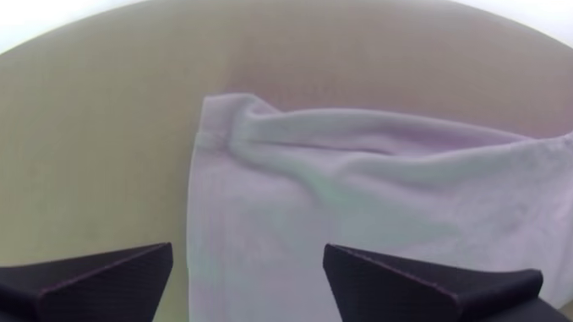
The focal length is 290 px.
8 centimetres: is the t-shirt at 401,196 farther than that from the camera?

yes

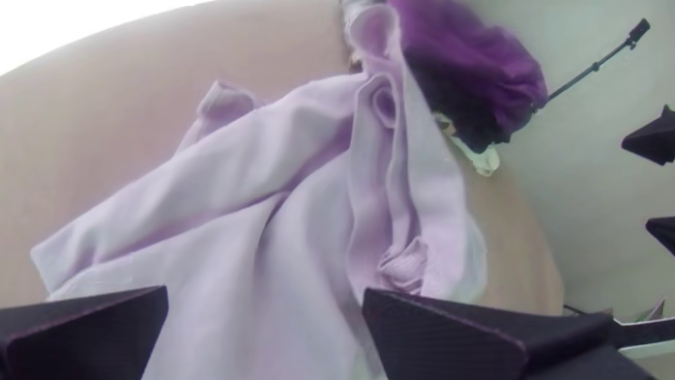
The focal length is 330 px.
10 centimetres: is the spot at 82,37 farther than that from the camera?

yes

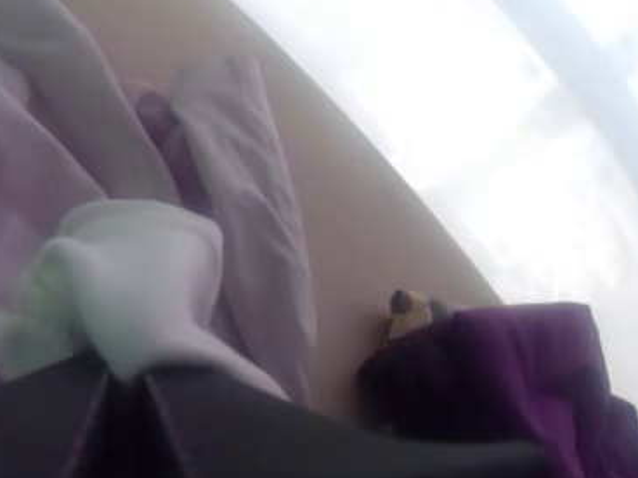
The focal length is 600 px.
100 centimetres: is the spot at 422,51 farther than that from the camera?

no

